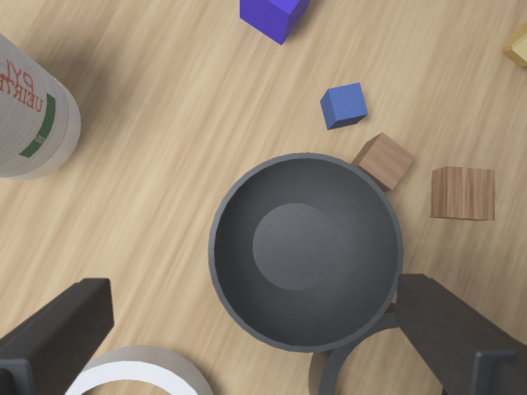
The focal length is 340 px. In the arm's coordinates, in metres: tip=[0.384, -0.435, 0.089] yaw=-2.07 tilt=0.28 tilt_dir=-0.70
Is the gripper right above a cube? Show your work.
Cube: pixel (343, 106)
Going straight down, the gripper lands at: (245, 263)
Gap right in the image ≈ 0.058 m
Gap up in the image ≈ 0.091 m
Image right, in the arm's axes = (cos(yaw), sin(yaw)) = (cos(-2.07), sin(-2.07)) = (-0.479, -0.878)
Image up, in the arm's axes = (-sin(yaw), cos(yaw)) = (0.878, -0.479)
Move = gap right × image right + gap up × image up = 0.058 × (-0.479, -0.878) + 0.091 × (0.878, -0.479) = (0.052, -0.095) m
Goal = tip + move = (0.384, -0.435) + (0.052, -0.095) = (0.436, -0.530) m
Length of the move = √(0.052² + (-0.095)²) = 0.108 m
Lined up (within 0.02 m)? 0.108 ≥ 0.02, so no
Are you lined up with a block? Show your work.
Block: pixel (383, 161)
Going straight down, the gripper lands at: (245, 263)
Gap right in the image ≈ 0.078 m
Gap up in the image ≈ 0.057 m
Image right, in the arm's axes = (cos(yaw), sin(yaw)) = (cos(-2.07), sin(-2.07)) = (-0.479, -0.878)
Image up, in the arm's axes = (-sin(yaw), cos(yaw)) = (0.878, -0.479)
Move = gap right × image right + gap up × image up = 0.078 × (-0.479, -0.878) + 0.057 × (0.878, -0.479) = (0.013, -0.096) m
Goal = tip + move = (0.384, -0.435) + (0.013, -0.096) = (0.397, -0.531) m
Length of the move = √(0.013² + (-0.096)²) = 0.097 m
Lined up (within 0.02 m)? 0.097 ≥ 0.02, so no
